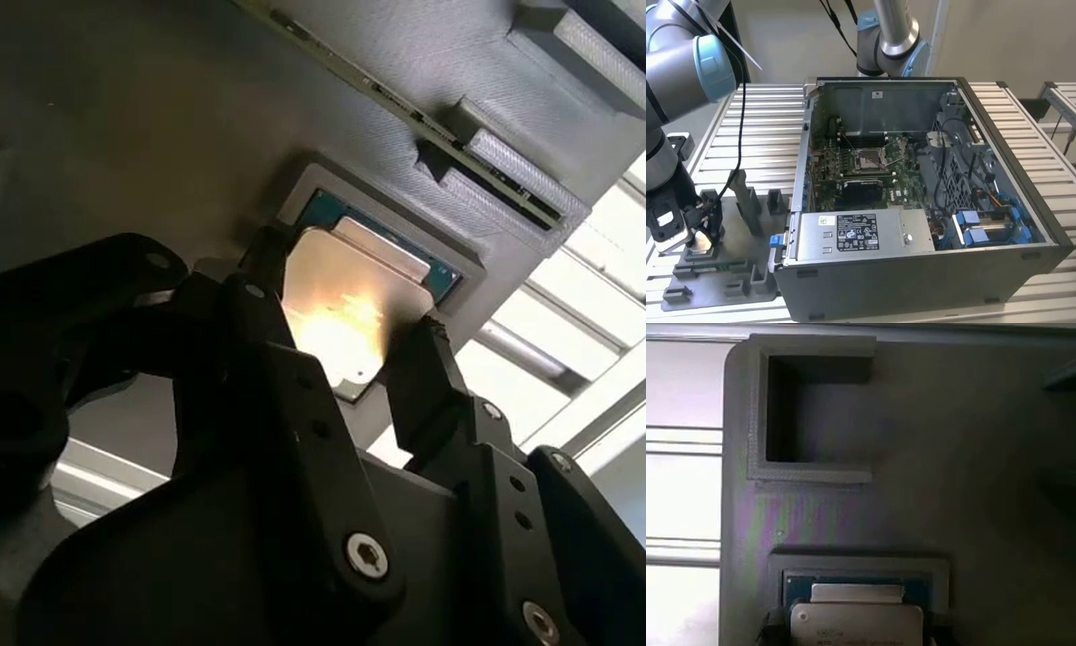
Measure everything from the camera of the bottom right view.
**Question:** Give me the depth of the cpu @ (857, 620). Report lengths in millimeters. Roughly is fine. Number only.
**Answer:** 157

**Question:** What's the depth to the surface at (879, 546) in millimeters? Roughly is fine. Number only.
**Answer:** 168

**Question:** I want to know how far the grey fixture @ (829, 513) is from the camera. Report lengths in millimeters. Roughly is fine. Number only.
**Answer:** 166

**Question:** Between the surface at (761, 640) and the surface at (974, 636), which is at greater depth?
**Answer:** surface at (974, 636)

**Question:** Work out how far the surface at (781, 531) is from the camera's viewpoint. Report lengths in millimeters. Roughly is fine. Number only.
**Answer:** 165

**Question:** How long would a straight line from the surface at (853, 485) to the cpu @ (857, 620) be in millimeters? Roughly is fine. Number only.
**Answer:** 44

